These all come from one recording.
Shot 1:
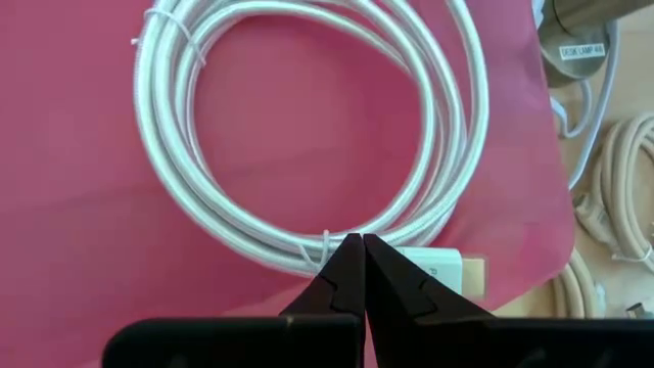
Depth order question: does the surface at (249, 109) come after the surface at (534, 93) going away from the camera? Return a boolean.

false

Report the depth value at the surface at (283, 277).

157 millimeters

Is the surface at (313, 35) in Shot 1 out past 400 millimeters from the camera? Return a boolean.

false

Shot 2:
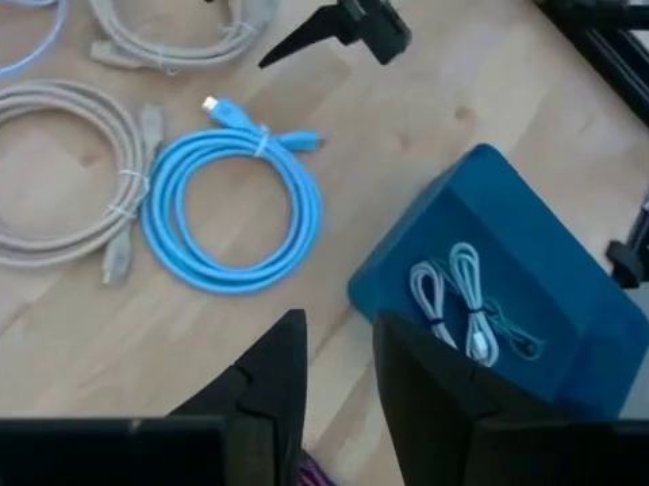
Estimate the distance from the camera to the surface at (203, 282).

342 millimeters

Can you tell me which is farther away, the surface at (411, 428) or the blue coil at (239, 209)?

the blue coil at (239, 209)

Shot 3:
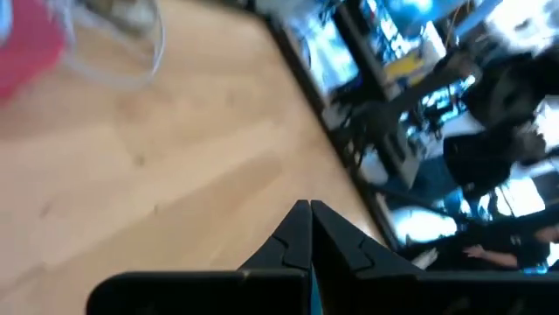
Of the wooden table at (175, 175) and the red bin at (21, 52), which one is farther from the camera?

the wooden table

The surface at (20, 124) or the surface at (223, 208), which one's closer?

the surface at (20, 124)

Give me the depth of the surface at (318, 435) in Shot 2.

363 millimeters

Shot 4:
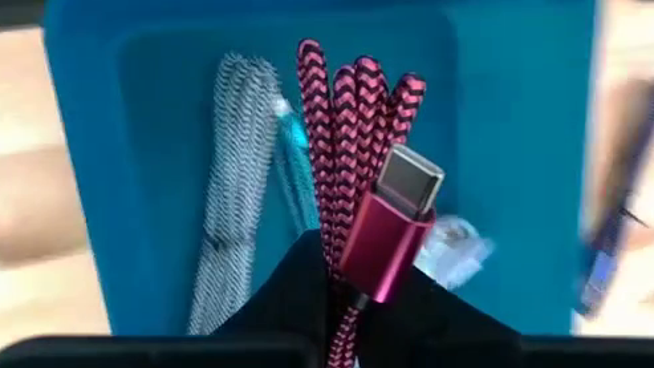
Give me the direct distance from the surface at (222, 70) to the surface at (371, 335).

133 millimeters

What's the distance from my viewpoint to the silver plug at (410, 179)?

67 millimeters

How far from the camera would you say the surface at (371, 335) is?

78 millimeters

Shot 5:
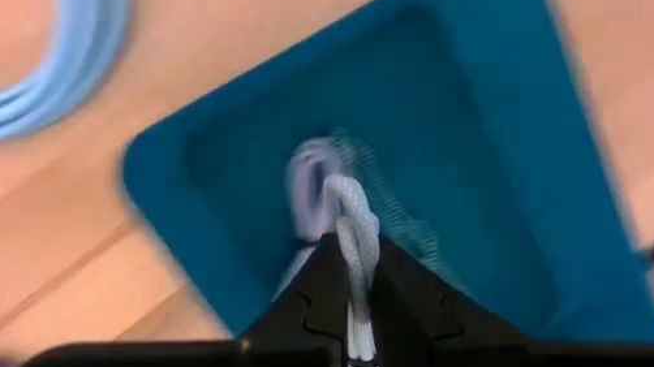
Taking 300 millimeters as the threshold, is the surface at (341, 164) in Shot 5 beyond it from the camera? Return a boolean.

false

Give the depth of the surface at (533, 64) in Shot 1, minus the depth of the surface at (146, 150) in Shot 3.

-109 millimeters

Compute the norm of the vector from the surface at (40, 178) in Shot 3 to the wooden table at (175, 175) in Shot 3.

125 millimeters

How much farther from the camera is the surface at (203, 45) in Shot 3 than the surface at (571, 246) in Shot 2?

67 millimeters

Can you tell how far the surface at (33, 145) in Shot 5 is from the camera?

206 millimeters

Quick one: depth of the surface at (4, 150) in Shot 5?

203 millimeters

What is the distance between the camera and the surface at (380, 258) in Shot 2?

355 millimeters

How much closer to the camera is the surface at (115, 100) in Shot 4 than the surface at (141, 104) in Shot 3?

171 millimeters

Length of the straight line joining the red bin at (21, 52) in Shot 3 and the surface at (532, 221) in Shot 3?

878 millimeters

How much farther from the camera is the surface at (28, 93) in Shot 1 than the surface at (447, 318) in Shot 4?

59 millimeters

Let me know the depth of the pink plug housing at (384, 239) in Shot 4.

69 millimeters

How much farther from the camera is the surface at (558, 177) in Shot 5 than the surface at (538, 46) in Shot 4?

47 millimeters

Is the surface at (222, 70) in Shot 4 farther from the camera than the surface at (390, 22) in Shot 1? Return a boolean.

true

